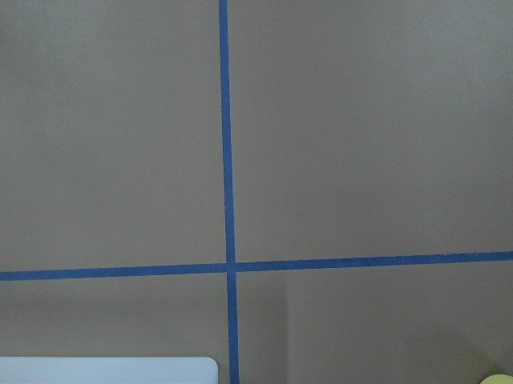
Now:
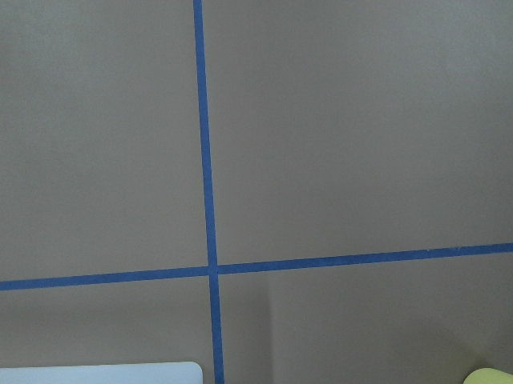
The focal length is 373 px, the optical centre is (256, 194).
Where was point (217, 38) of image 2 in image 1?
[241, 37]
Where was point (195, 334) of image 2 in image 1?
[212, 330]
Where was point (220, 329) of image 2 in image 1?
[236, 326]
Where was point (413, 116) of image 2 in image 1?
[434, 121]
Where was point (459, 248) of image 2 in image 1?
[477, 253]
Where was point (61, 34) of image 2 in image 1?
[87, 29]
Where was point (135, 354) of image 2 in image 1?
[152, 348]
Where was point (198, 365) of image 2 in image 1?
[213, 360]
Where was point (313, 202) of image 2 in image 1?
[333, 203]
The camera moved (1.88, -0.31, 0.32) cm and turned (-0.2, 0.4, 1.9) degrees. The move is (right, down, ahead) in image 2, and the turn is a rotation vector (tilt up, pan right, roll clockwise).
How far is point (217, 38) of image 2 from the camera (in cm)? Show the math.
Match in image 1: (241, 37)
Lens distortion: small
With the camera's turn undone = (241, 37) rotated by (0.2, -0.4, -1.9) degrees = (233, 36)
Parallax in x = 233 − 217 = 16 px
Pixels from centre = 233 − 256 = -23 px
Depth = (focal length × move right − pixels from centre × move ahead) / parallax = (373 × 1.88 − (-23) × 0.32) / 16 = (701.24 − (-7.36)) / 16 = 708.6 / 16 = 44.3 cm
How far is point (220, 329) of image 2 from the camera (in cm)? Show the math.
Match in image 1: (236, 326)
Lens distortion: small
With the camera's turn undone = (236, 326) rotated by (0.2, -0.4, -1.9) degrees = (238, 325)
Parallax in x = 238 − 220 = 18 px
Pixels from centre = 238 − 256 = -18 px
Depth = (focal length × move right − pixels from centre × move ahead) / parallax = (373 × 1.88 − (-18) × 0.32) / 18 = (701.24 − (-5.76)) / 18 = 707 / 18 = 39.3 cm
